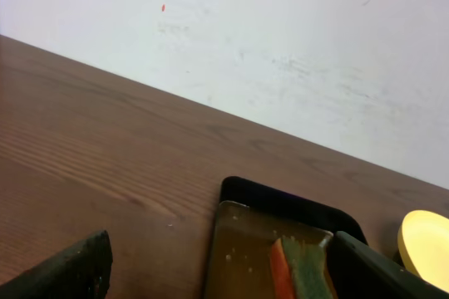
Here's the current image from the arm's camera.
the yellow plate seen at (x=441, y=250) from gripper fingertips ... 43 centimetres
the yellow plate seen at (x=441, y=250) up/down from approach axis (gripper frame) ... down by 22 centimetres
